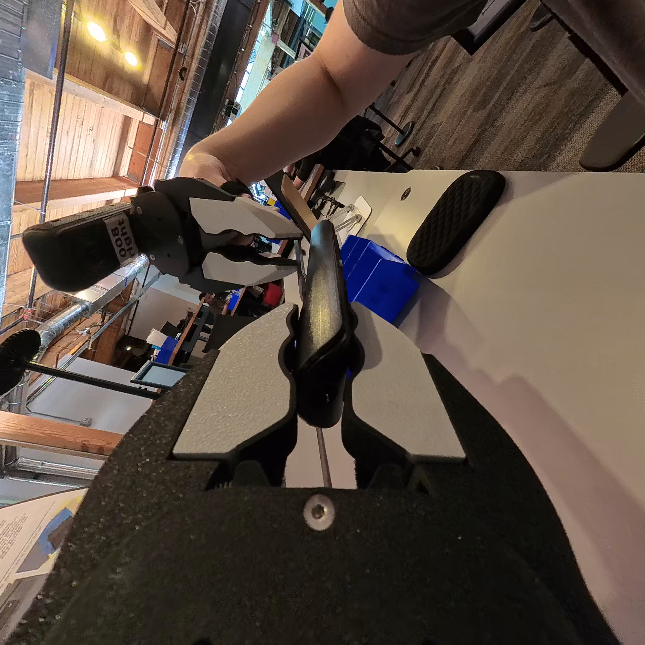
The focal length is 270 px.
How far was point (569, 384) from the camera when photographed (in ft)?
0.81

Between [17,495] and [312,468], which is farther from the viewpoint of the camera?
[17,495]

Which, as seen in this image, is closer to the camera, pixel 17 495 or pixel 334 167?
pixel 334 167

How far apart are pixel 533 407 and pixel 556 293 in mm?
124

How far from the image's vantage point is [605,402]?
0.731 feet

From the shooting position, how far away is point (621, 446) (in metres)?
0.21

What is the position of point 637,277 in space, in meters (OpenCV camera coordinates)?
(0.274, -0.039, 0.235)

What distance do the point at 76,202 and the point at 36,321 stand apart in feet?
5.67

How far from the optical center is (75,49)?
305.3 cm

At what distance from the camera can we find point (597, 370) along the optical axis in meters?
0.23

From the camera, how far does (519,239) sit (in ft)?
1.15

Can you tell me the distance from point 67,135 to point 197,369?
5.25 meters

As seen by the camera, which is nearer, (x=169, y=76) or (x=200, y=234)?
(x=200, y=234)

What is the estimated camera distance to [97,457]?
2.50 m

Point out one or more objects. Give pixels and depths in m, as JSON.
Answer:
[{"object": "black remote", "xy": [323, 314], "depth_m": 0.104}, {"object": "white table", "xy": [523, 314], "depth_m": 0.310}]

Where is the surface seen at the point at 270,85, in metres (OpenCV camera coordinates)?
(-0.061, -0.281, 0.320)

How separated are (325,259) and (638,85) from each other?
1.073 ft

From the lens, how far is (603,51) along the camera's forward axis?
22.3cm
